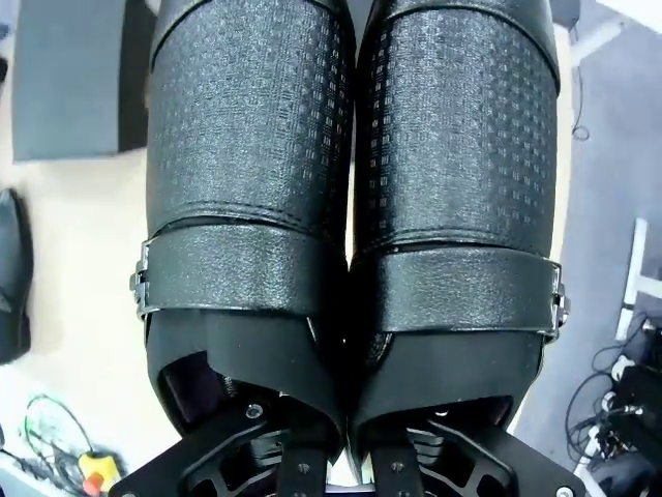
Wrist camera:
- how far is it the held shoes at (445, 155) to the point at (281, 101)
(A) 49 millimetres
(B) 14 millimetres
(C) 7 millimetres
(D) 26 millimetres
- (A)
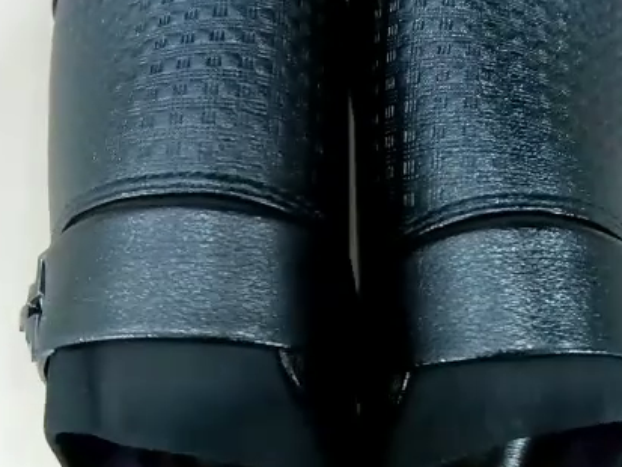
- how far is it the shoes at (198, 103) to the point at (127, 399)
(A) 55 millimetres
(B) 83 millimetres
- (A)
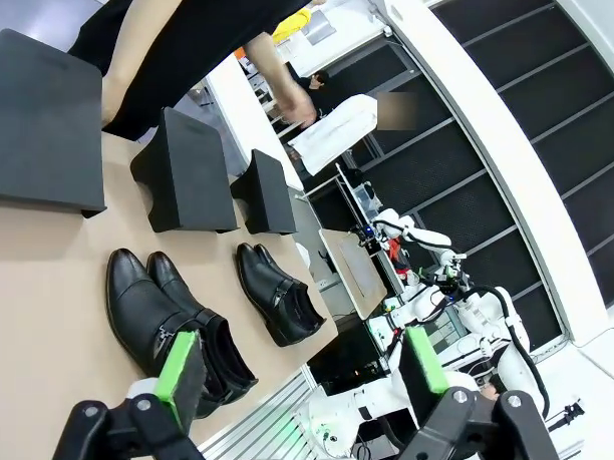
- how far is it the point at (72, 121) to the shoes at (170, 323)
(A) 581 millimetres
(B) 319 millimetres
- (B)
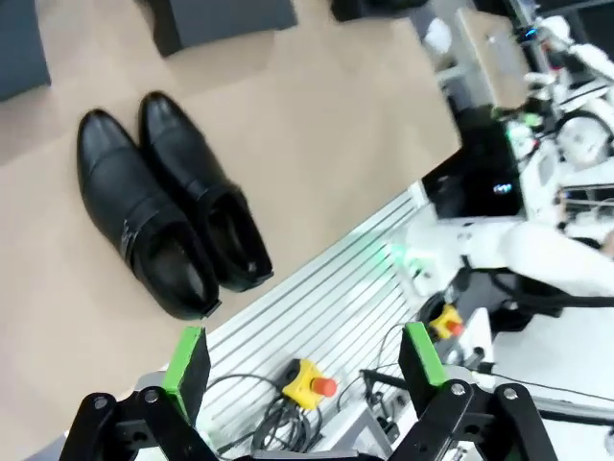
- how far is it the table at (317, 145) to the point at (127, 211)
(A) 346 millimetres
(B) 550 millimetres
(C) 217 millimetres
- (A)
